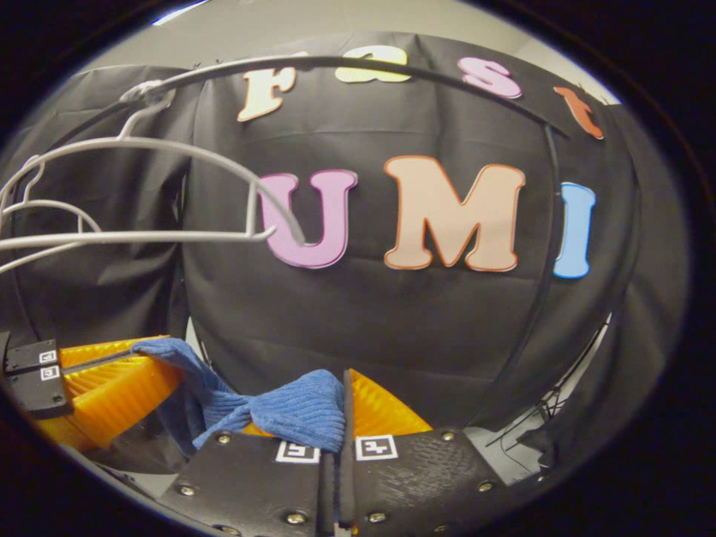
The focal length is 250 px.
The z-distance from the camera to the surface at [466, 358] is 60.4 cm.
Relative to the camera, the surface at [229, 339] sits at a depth of 74.0 cm.
The Euclidean distance from the surface at [466, 358] to the surface at [415, 303] measures 26.1 cm.
The surface at [260, 309] sits 69.2 cm from the camera.
Relative to the camera, the surface at [144, 211] sits at a depth of 52.6 cm.
